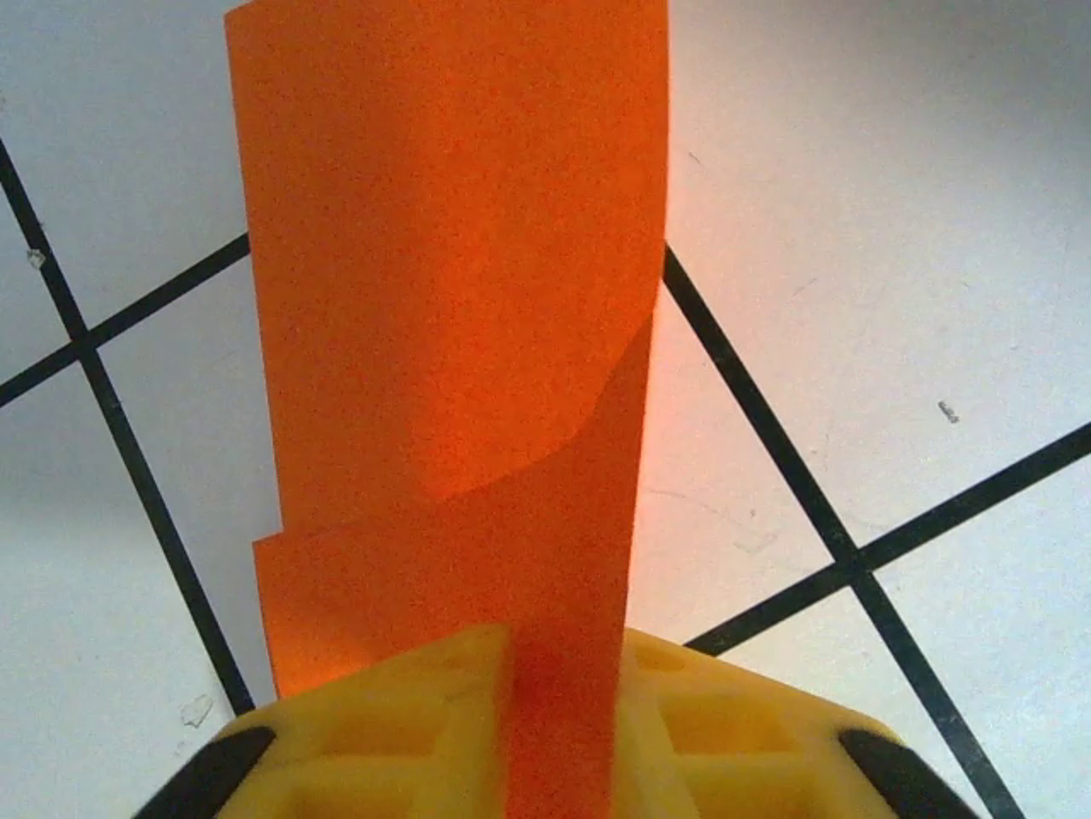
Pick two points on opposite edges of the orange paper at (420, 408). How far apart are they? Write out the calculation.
Actual size ≈ 6.5 cm
Endpoints: (270, 408), (641, 408)
Apparent size = 641 − 270 = 371 px
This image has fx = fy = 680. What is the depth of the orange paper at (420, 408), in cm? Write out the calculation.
Distance from the camera = focal length × actual size / apparent size = 680 × 6.5 / 371 = 11.9 cm
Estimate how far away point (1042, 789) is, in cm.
9.7
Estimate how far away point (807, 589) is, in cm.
10.4
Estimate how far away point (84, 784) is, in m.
0.12
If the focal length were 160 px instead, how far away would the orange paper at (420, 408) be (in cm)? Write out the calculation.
Distance from the camera = focal length × actual size / apparent size = 160 × 6.5 / 371 = 2.8 cm
